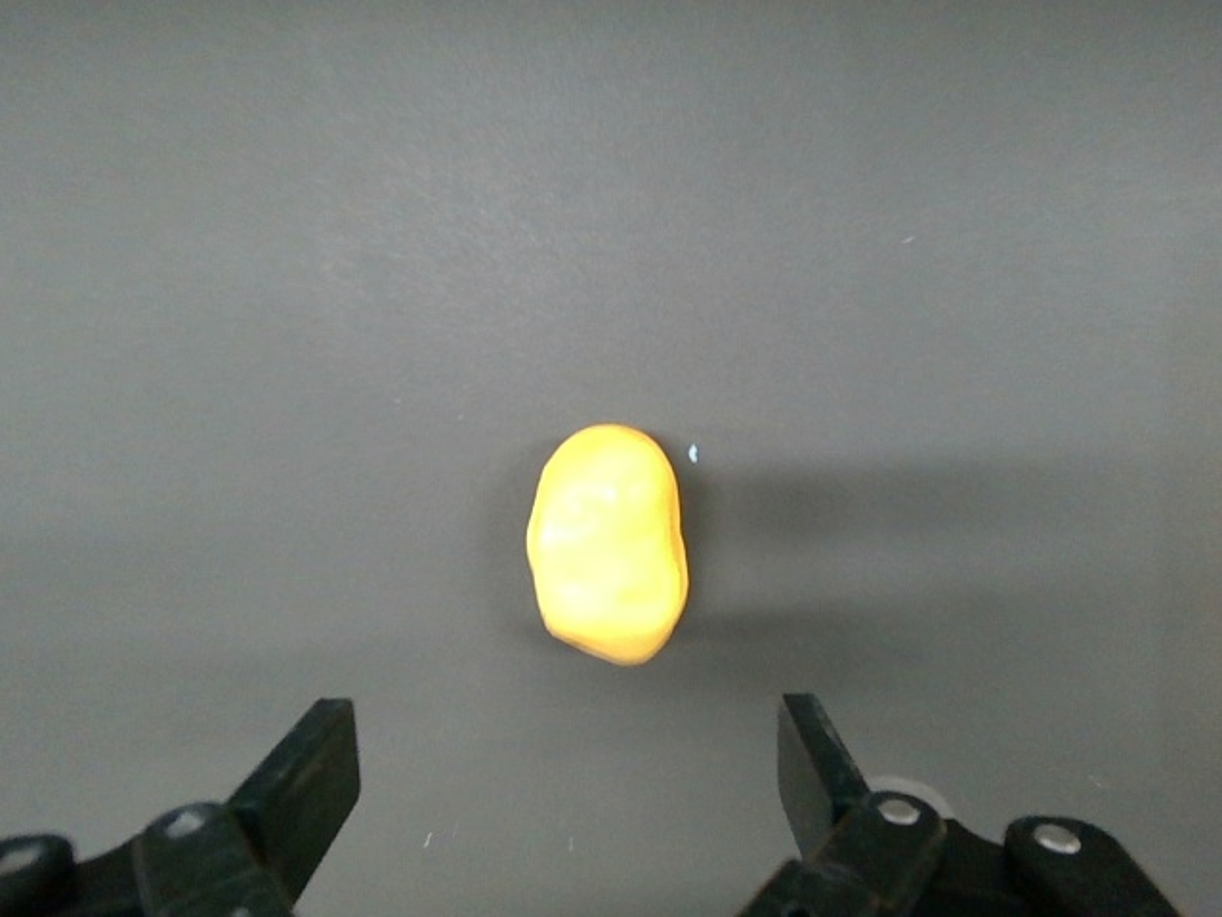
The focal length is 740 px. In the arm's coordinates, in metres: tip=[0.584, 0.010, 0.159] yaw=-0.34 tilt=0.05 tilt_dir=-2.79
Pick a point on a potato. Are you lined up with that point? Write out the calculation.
Potato: at (606, 543)
Going straight down, the gripper lands at: (600, 599)
Offset right in the picture ~ 0.003 m
Offset up in the picture ~ 0.021 m
Picture right, in the arm's axes = (cos(yaw), sin(yaw)) = (cos(-0.34), sin(-0.34)) = (0.943, -0.333)
Picture up, in the arm's axes = (-sin(yaw), cos(yaw)) = (0.333, 0.943)
Move = offset right * picture right + offset up * picture up = 0.003 * (0.943, -0.333) + 0.021 * (0.333, 0.943) = (0.010, 0.019) m
Target = tip + move = (0.584, 0.010) + (0.010, 0.019) = (0.594, 0.029) m
Distance to move = sqrt(0.010**2 + 0.019**2) = 0.021 m
Lined up (within 0.02 m)? 0.021 >= 0.02, so no
